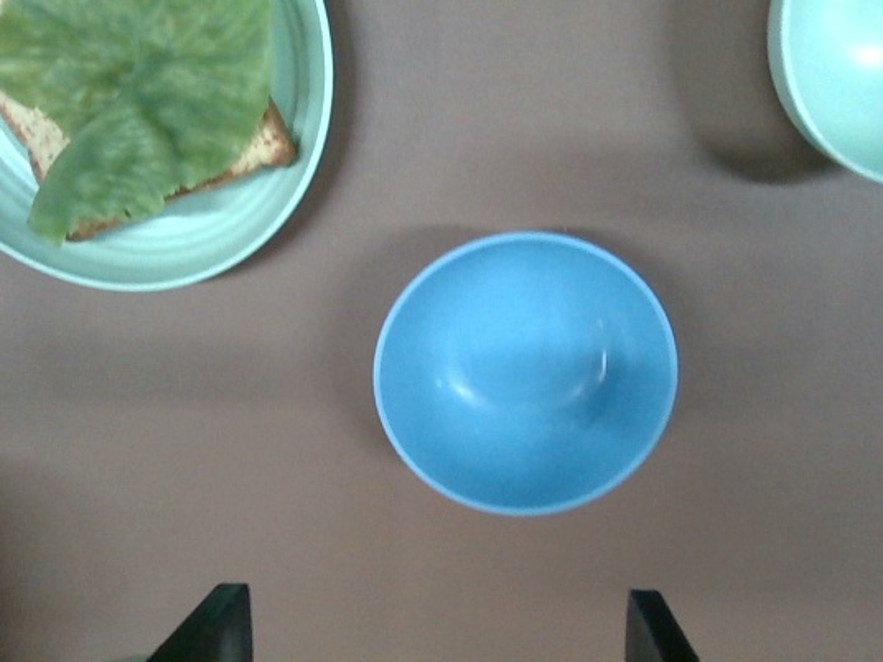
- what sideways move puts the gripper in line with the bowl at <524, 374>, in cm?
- 3.3 centimeters right
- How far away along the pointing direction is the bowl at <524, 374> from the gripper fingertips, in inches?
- 6.8 inches
